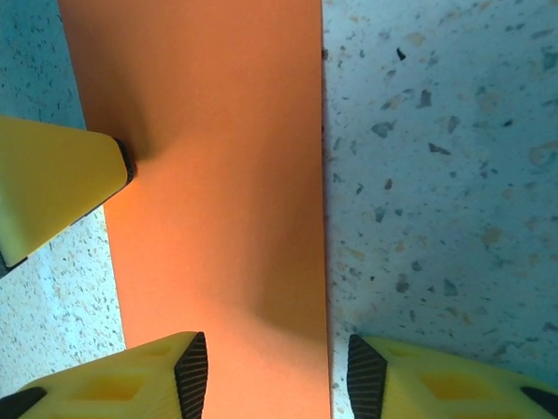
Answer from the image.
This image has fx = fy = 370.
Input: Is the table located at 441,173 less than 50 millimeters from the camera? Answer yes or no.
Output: No
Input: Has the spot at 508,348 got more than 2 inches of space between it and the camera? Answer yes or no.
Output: Yes
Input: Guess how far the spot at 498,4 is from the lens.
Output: 6 centimeters
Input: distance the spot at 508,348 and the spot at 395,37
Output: 7 centimeters
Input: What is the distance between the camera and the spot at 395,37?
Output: 7 centimeters
